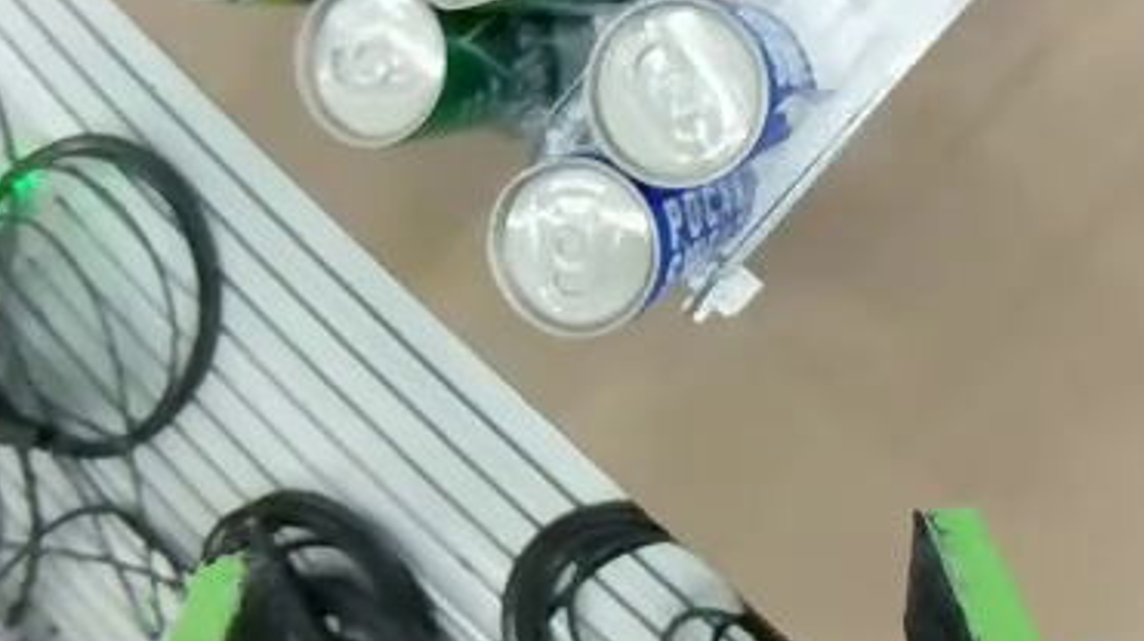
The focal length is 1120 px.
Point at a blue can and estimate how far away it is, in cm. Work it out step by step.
Location: (593, 244)
Edge pixels: (613, 328), (625, 174)
Apparent size = sqrt((625 - 613)^2 + (328 - 174)^2) = 154 px
True size ≈ 4.3 cm
Depth = focal length * true size / apparent size = 1120 * 4.3 / 154 = 31.3 cm
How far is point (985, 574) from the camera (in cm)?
12.7
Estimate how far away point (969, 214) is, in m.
0.419
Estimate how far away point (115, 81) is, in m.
0.698
